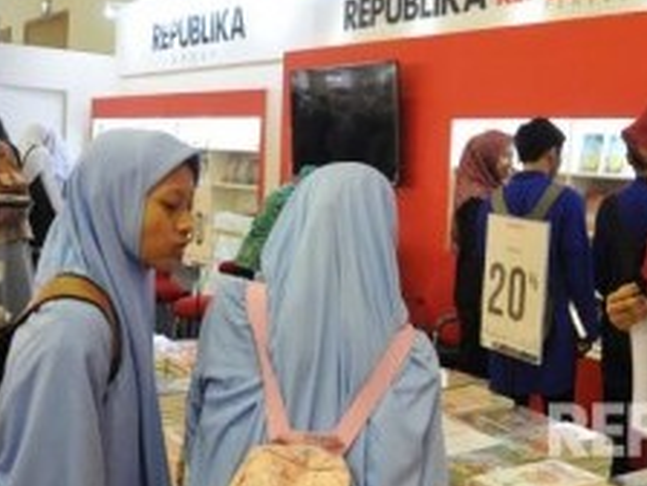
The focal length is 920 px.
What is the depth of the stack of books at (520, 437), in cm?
203.3
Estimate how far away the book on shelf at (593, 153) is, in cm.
495.3
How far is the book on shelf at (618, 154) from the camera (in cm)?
484.0
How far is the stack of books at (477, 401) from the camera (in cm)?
232.6
